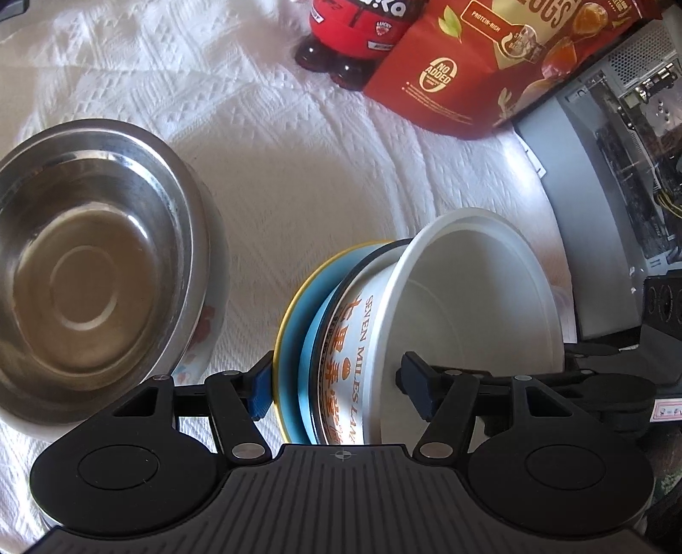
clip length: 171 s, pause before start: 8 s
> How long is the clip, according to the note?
171 s
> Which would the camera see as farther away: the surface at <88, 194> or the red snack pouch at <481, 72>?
the red snack pouch at <481, 72>
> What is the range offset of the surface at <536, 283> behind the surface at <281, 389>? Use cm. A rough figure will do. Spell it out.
three centimetres
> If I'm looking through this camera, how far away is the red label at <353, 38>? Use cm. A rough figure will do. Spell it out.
twenty-two centimetres
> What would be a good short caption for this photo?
A robot gripper handles nested containers on a white-covered table.
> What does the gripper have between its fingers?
A stack of nested bowls or tubs
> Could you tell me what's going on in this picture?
A black gripper is closed around a tilted group of nested bowls or tubs on a white textured cloth, with shiny metal bowls to the left and a red pouch near the top.
